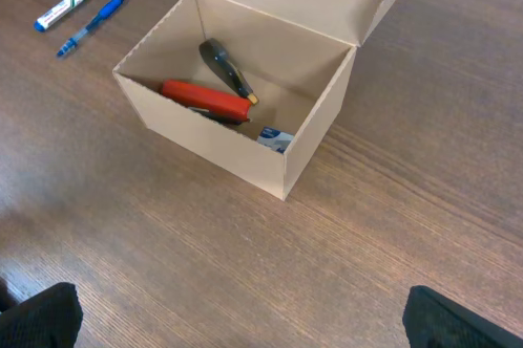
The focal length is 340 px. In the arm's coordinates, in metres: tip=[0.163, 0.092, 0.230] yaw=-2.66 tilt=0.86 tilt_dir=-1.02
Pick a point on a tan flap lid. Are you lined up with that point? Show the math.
Tan flap lid: at (341, 12)
Going straight down, the gripper lands at: (265, 322)
Gap right in the picture: about 0.083 m
Gap up in the picture: about 0.286 m
Picture right, in the arm's axes = (cos(yaw), sin(yaw)) = (cos(-2.66), sin(-2.66)) = (-0.886, -0.463)
Picture up, in the arm's axes = (-sin(yaw), cos(yaw)) = (0.463, -0.886)
Move = gap right * picture right + gap up * picture up = 0.083 * (-0.886, -0.463) + 0.286 * (0.463, -0.886) = (0.059, -0.292) m
Target = tip + move = (0.163, 0.092) + (0.059, -0.292) = (0.222, -0.200) m
Length of the move = sqrt(0.059^2 + (-0.292)^2) = 0.298 m
Lined up (within 0.02 m)? 0.298 >= 0.02, so no
